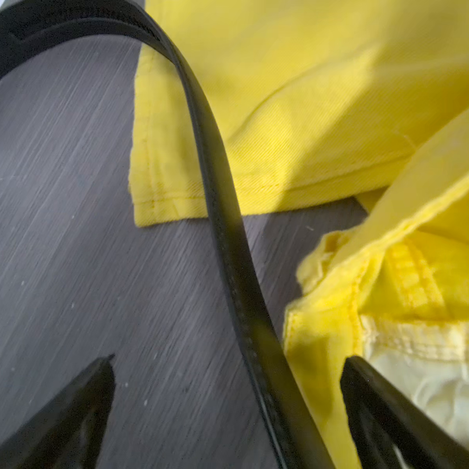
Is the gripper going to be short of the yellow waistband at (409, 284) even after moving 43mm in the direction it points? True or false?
false

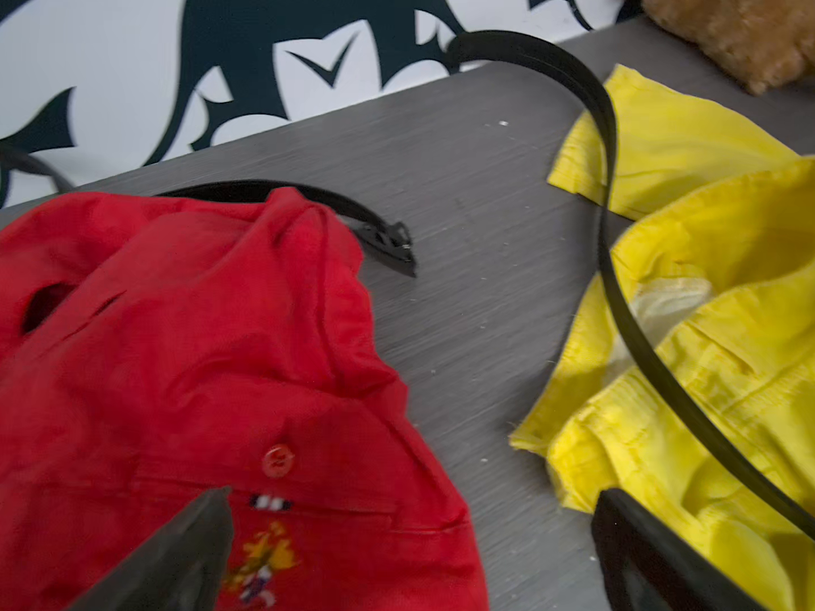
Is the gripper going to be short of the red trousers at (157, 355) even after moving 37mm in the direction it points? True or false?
true

